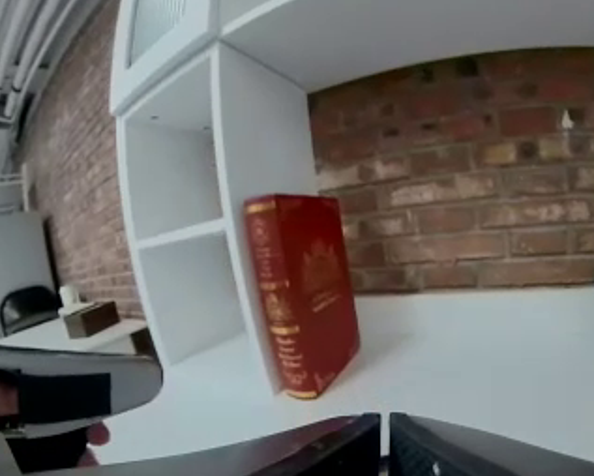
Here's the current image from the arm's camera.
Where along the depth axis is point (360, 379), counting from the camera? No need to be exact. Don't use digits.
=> Thirty-six centimetres.
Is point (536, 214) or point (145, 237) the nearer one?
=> Point (536, 214).
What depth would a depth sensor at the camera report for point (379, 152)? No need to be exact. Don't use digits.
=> Fifty-five centimetres.
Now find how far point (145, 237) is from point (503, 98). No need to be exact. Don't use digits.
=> Seventy centimetres.
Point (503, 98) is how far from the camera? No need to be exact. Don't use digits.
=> Forty centimetres.
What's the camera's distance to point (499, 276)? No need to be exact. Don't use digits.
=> Forty-three centimetres.
